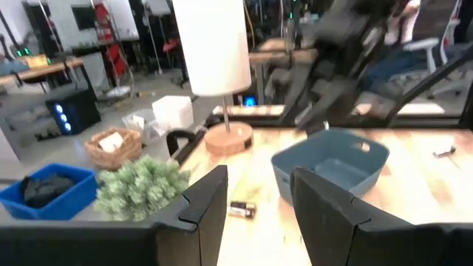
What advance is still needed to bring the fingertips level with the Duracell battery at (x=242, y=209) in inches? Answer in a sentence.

Along the tool axis, the Duracell battery at (x=242, y=209) sits beyond the tool tip by 10.7 inches.

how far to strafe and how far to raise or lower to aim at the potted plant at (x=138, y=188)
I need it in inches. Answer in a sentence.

Depth aside, aligning with the potted plant at (x=138, y=188) needs a move of 6.2 inches left and 5.3 inches down.

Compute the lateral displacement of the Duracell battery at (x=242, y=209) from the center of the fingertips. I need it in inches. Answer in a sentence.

In the left-right direction, the Duracell battery at (x=242, y=209) is displaced from the claw by 0.2 inches left.

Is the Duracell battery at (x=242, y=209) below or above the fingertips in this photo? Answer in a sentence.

The Duracell battery at (x=242, y=209) appears below the fingertips in the photo.

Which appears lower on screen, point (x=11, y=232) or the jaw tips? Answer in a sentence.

In the camera image, point (x=11, y=232) appears lower than the jaw tips.

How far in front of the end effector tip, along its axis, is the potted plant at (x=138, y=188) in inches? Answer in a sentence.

The potted plant at (x=138, y=188) lies ahead of the gripper tips, along the gripper axis, by 7.9 inches.

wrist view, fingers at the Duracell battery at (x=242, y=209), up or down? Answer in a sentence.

In the camera picture, the vertical way to aim at the Duracell battery at (x=242, y=209) is down.

